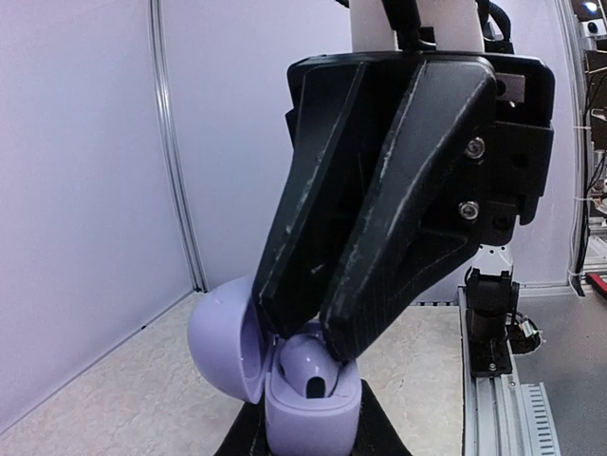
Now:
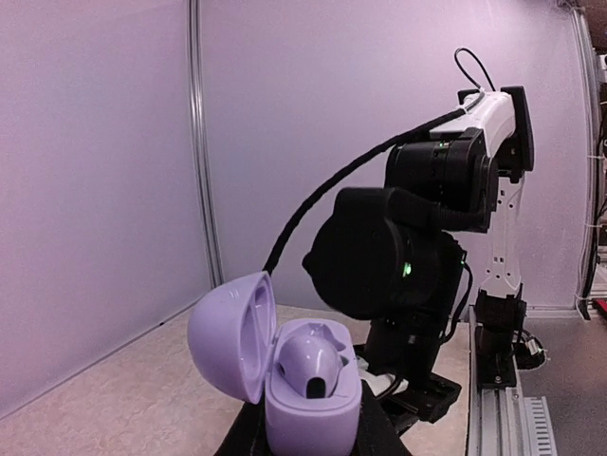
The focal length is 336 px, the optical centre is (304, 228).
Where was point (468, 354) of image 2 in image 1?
[459, 341]
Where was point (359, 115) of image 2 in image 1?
hidden
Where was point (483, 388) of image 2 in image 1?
[477, 376]
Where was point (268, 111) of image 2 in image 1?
[236, 98]
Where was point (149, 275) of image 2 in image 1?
[126, 278]
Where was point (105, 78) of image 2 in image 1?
[65, 79]
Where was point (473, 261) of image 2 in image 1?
hidden
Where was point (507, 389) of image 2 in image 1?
[503, 376]
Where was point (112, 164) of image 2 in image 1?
[78, 168]
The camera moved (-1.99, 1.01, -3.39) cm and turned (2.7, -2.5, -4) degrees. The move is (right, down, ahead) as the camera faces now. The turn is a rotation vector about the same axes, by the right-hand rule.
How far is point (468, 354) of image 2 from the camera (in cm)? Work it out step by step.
Same point in image 1: (459, 341)
Lens distortion: too large to triangulate
Estimated depth: about 55.1 cm
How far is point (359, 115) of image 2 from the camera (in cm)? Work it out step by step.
Same point in image 1: hidden, so can't triangulate
Estimated depth: about 74.5 cm
